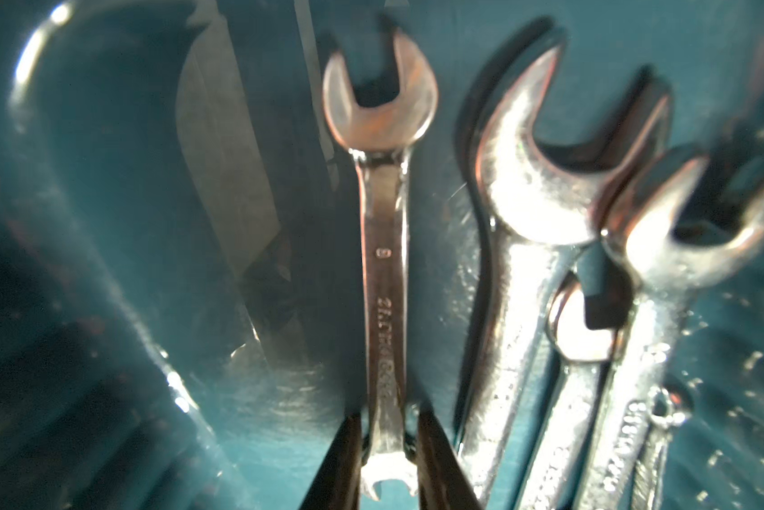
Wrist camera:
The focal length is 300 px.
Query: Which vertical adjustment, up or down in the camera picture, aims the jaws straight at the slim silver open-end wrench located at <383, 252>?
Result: Head up to aim at the slim silver open-end wrench located at <383, 252>.
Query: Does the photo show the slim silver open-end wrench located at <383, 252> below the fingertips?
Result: No.
